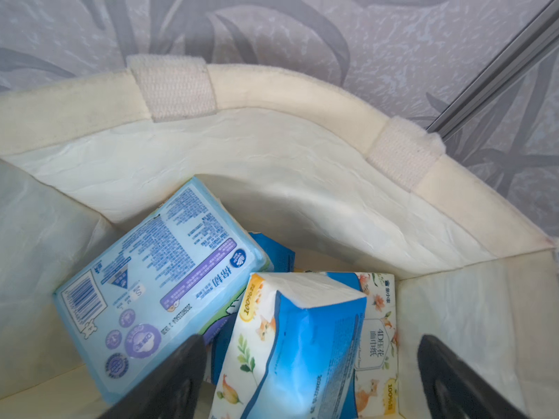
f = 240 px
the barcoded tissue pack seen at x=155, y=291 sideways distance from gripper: 11 centimetres to the left
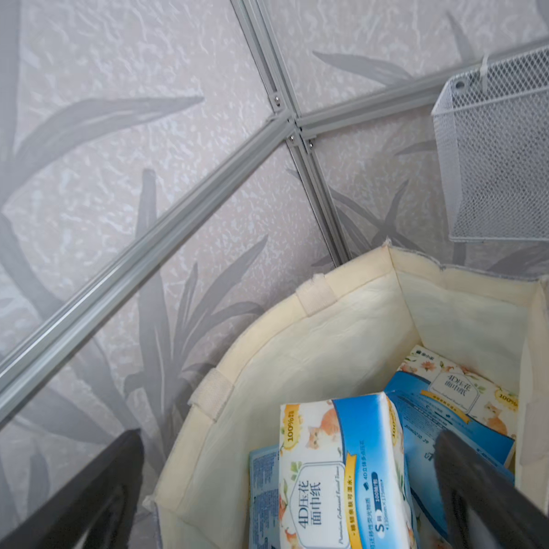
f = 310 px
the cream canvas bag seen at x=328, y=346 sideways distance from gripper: 5 centimetres to the right
